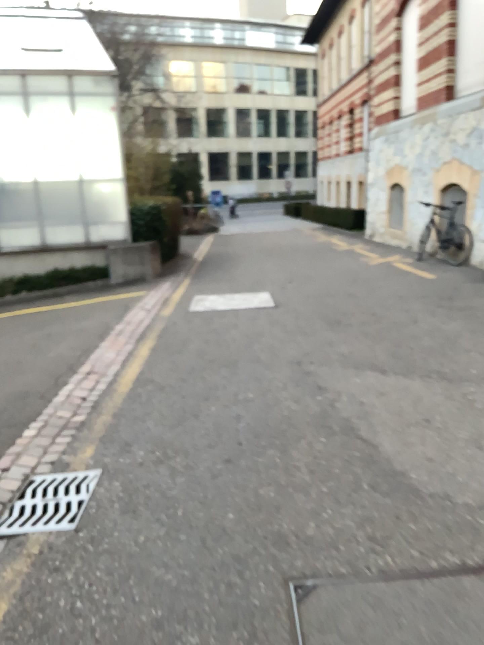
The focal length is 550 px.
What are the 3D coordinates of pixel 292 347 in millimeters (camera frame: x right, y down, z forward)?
(466, 292, 4934)

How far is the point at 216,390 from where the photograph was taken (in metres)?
4.00

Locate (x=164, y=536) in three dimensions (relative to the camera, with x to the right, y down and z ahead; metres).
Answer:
(-0.32, 0.93, 2.28)

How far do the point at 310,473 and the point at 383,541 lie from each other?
604 millimetres

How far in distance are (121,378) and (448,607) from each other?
10.0 feet

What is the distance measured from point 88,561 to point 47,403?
6.39 feet

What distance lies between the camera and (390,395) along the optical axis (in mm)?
3684

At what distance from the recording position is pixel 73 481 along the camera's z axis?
2.78 m

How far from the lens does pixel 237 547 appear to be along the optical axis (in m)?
2.18

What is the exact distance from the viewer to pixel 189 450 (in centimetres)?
306

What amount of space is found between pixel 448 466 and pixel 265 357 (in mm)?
2181

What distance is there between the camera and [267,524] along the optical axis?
2.33 meters

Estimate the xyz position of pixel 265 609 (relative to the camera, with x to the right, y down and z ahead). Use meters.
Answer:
(0.08, 0.99, 1.83)

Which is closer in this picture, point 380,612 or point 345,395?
point 380,612

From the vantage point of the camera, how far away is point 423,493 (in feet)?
8.21

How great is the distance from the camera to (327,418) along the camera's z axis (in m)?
3.38

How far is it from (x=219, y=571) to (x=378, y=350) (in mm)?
3019

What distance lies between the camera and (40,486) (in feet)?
9.04

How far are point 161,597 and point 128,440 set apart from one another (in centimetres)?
138
